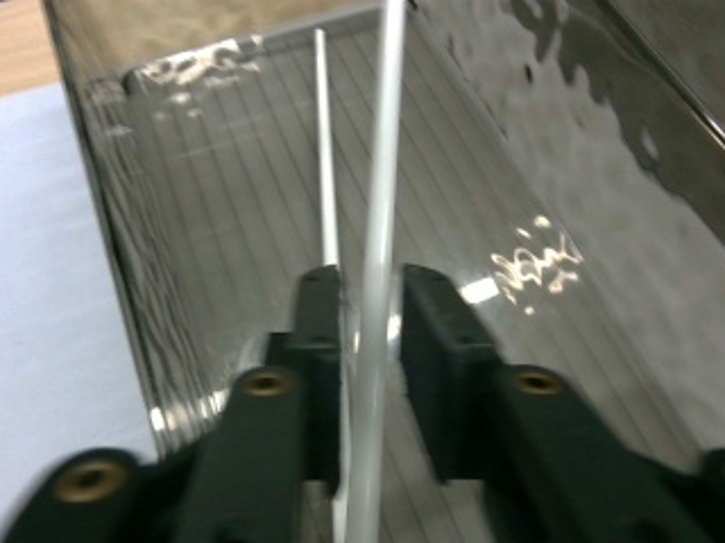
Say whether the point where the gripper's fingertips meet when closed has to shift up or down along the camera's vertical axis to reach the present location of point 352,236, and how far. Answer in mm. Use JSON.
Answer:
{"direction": "up", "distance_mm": 21}

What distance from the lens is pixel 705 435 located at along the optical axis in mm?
170

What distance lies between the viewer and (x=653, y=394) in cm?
17.8

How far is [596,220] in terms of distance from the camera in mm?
182

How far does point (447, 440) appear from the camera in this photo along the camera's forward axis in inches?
2.85

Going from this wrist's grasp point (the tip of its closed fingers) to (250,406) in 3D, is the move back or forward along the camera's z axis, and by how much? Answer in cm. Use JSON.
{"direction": "back", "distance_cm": 5.0}

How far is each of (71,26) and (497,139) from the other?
0.17 meters

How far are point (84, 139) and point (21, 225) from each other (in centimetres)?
9.9

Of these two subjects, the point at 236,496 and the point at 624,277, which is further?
the point at 624,277

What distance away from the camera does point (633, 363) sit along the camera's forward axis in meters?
0.18

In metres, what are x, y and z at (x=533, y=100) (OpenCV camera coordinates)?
(0.065, -0.065, 0.191)

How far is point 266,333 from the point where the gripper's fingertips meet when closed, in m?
0.07

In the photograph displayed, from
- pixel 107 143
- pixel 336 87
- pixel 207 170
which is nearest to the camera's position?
pixel 107 143

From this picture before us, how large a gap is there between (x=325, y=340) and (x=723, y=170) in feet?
0.39

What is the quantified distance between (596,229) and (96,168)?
0.17 meters

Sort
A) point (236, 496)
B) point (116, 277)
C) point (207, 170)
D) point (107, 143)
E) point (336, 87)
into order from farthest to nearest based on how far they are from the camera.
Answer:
point (336, 87), point (207, 170), point (107, 143), point (116, 277), point (236, 496)

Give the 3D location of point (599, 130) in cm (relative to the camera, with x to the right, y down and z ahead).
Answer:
(7.8, -4.7, 16.7)

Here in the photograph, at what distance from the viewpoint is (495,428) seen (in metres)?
0.07

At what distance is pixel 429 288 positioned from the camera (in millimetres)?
91

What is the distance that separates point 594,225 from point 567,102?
0.147ft

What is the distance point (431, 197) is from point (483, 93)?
0.184ft

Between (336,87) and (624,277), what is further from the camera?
(336,87)

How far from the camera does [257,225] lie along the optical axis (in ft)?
0.64

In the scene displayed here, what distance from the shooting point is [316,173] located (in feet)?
0.68

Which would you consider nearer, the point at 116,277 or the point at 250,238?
the point at 116,277

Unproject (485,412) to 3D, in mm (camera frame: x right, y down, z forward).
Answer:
(17, 20, 70)

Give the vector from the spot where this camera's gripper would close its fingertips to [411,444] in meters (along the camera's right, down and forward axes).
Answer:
(0.014, 0.050, 0.051)
